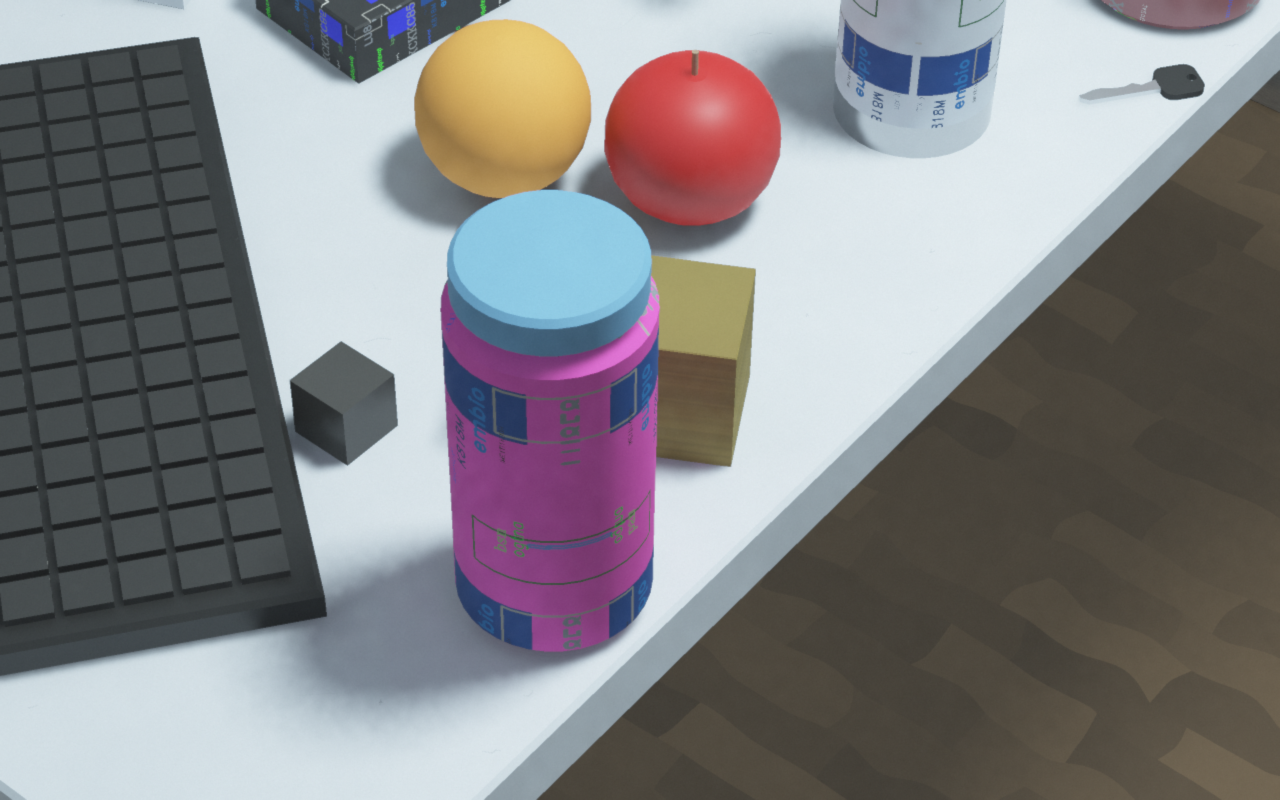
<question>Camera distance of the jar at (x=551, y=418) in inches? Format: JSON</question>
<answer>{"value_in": 32.0}</answer>
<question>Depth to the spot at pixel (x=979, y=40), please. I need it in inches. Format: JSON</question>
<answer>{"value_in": 40.9}</answer>
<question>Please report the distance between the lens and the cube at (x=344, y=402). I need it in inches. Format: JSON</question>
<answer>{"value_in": 37.0}</answer>
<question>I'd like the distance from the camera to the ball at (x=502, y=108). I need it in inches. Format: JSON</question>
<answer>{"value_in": 39.5}</answer>
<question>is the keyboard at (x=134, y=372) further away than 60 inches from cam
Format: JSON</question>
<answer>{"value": false}</answer>
